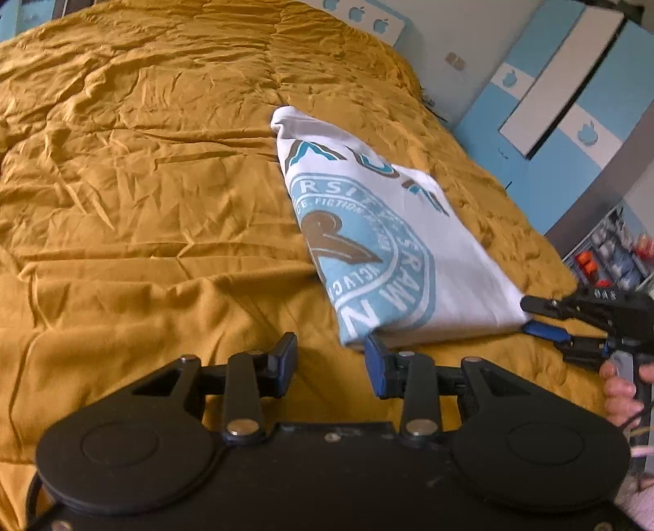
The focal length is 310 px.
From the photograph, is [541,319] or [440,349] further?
[541,319]

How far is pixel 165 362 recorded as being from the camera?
0.127 meters

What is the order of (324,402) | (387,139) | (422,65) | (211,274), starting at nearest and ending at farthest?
1. (324,402)
2. (211,274)
3. (387,139)
4. (422,65)

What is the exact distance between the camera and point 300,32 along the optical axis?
1.061 metres

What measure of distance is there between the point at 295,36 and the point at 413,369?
140.6 centimetres

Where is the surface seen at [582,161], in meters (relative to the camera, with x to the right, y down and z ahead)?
(1.382, -0.565, 1.170)

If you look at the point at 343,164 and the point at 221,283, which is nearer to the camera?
the point at 221,283

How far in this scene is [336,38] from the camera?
46.26 inches

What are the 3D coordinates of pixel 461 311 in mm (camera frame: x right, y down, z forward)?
(104, 38, 226)

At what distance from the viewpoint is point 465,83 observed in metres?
1.779

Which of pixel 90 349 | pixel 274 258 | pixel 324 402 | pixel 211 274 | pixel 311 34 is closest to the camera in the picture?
pixel 90 349

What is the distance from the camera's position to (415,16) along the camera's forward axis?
1.365 metres

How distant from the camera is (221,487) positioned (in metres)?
0.041

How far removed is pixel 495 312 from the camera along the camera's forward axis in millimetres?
254

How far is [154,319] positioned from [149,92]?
40.0cm

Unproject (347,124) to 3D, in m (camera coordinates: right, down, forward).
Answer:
(0.030, -0.267, 0.538)

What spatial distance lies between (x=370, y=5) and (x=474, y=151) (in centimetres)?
119.2

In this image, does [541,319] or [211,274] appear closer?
[211,274]

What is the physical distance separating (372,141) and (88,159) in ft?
1.535

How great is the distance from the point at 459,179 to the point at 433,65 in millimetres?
1616

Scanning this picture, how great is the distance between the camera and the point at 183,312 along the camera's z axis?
0.505ft

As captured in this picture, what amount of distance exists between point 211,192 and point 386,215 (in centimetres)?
16.3

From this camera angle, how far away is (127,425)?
0.050m
